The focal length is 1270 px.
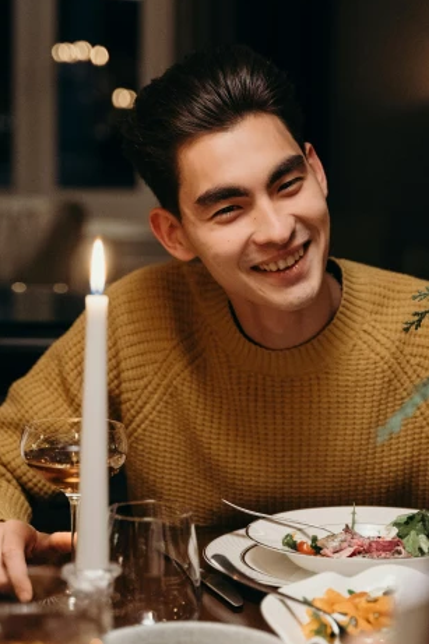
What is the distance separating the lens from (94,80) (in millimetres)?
6426

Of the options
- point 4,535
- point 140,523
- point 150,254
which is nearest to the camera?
point 140,523

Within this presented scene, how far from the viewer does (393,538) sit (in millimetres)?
1388

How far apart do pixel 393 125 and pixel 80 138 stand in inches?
62.0

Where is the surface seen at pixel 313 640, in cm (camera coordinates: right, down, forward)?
(8, 26, 104)

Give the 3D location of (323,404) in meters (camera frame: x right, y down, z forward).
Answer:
(0.16, 0.12, 1.85)

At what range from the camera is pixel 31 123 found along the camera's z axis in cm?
636

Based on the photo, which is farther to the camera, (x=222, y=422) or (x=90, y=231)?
(x=90, y=231)

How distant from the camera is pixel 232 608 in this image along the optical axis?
124cm

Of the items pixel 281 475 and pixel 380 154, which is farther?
pixel 380 154

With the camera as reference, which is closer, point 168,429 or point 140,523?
point 140,523

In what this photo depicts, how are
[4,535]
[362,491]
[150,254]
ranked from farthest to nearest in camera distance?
[150,254] → [362,491] → [4,535]

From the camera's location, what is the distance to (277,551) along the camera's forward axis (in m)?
1.39

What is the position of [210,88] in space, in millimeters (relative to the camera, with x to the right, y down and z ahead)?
(-6, -338, 1850)

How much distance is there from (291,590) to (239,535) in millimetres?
293

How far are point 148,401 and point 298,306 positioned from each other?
0.29 m

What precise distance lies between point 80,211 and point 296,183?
3.88 m

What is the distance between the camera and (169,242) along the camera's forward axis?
6.36ft

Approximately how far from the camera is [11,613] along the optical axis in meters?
0.76

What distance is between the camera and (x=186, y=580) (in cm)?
109

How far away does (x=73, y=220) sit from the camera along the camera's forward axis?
5.53 metres

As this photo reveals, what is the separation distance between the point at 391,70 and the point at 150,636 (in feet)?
18.2

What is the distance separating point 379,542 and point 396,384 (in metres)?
0.52
